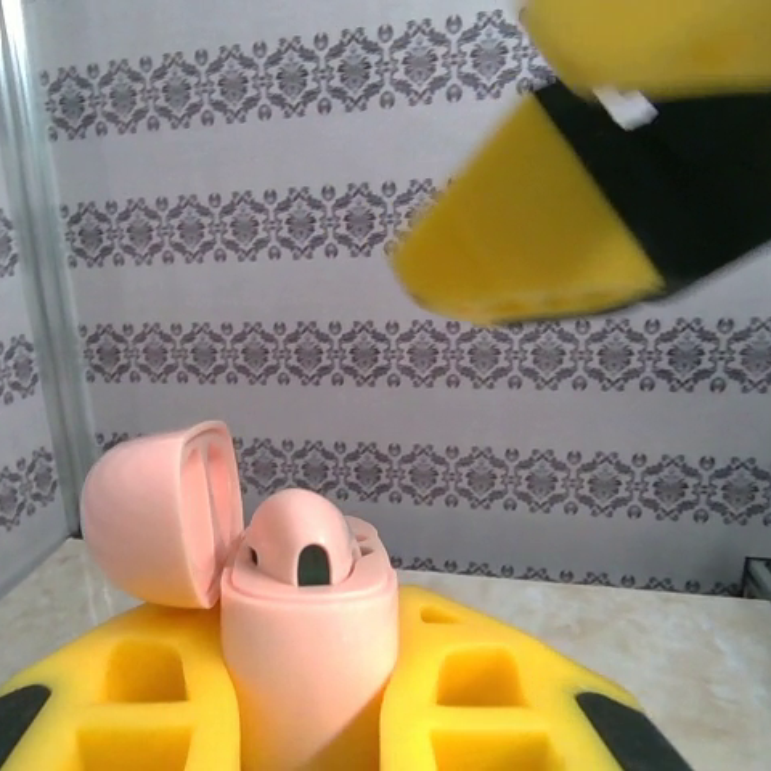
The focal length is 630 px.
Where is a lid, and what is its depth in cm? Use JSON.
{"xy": [161, 498], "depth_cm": 6.8}
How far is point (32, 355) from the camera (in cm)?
71.5
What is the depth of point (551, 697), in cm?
6.1
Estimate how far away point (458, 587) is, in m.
0.599
